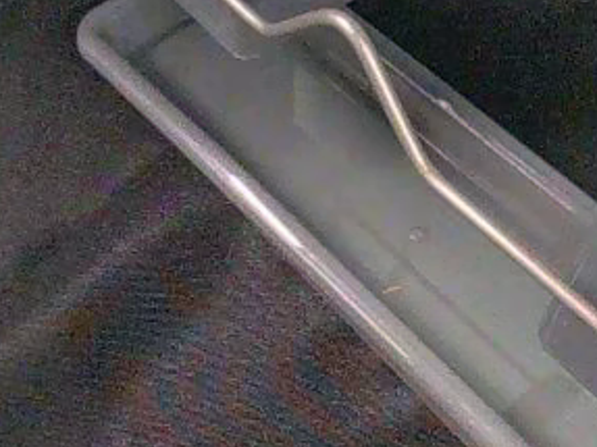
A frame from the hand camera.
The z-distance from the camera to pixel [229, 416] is 20.2 cm.
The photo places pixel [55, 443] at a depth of 19.7 cm.
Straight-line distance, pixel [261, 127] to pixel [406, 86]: 4.3 cm.
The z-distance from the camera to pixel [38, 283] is 22.2 cm.
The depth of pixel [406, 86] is 24.1 cm.
